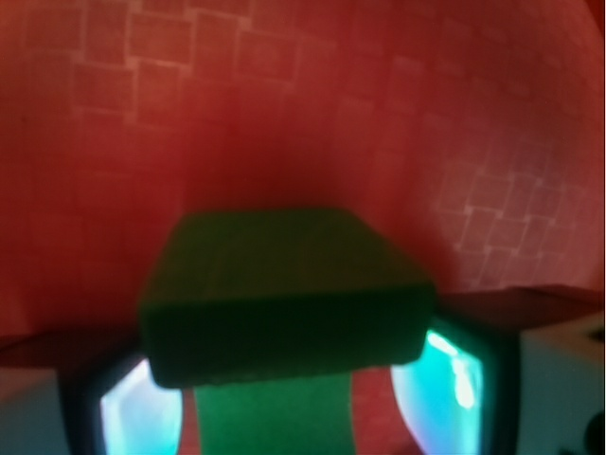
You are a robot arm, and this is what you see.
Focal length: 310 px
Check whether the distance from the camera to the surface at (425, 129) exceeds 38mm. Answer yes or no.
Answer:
yes
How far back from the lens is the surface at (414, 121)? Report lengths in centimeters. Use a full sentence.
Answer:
The z-distance from the camera to the surface at (414, 121) is 7.8cm.
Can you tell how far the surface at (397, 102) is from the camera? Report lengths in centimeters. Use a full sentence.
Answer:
The distance from the camera to the surface at (397, 102) is 7.6cm.
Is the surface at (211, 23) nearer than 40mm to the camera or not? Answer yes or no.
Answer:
no
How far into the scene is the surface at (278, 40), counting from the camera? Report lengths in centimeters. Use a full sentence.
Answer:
The surface at (278, 40) appears at a camera distance of 6.7cm.
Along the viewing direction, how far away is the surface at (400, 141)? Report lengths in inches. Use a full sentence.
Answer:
The distance between the lens and the surface at (400, 141) is 3.1in.
